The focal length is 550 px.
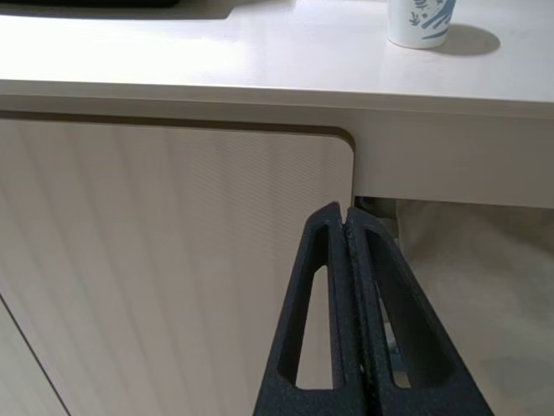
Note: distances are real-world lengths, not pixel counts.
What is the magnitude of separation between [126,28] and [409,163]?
1.001ft

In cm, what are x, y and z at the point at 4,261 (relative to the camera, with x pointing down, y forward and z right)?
(6.0, 61.6, -30.4)

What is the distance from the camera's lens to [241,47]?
1.653 ft

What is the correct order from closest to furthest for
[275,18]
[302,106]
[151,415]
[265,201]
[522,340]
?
1. [302,106]
2. [265,201]
3. [275,18]
4. [522,340]
5. [151,415]

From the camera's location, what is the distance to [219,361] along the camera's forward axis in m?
0.673

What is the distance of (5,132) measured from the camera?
1.636 ft

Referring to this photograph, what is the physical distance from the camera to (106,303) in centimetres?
63.4

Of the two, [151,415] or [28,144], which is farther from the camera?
[151,415]

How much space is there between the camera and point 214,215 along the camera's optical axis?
52.3 cm

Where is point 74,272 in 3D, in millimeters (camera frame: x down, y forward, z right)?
(71, 607, -224)

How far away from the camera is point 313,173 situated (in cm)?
47.4

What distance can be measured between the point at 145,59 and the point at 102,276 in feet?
0.811

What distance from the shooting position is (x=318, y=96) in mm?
436

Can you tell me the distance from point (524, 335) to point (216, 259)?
435 millimetres

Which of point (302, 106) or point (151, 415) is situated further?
point (151, 415)

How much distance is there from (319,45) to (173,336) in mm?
376

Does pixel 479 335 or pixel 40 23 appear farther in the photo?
pixel 479 335

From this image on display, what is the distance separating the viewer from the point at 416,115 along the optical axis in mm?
435

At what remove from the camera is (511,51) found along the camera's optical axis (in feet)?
1.573

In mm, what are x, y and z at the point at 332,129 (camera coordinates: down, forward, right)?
(-64, 452, 46)

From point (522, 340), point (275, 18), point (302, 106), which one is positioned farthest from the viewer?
point (522, 340)

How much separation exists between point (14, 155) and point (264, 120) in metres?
0.239

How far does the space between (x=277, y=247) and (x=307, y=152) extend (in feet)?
0.380
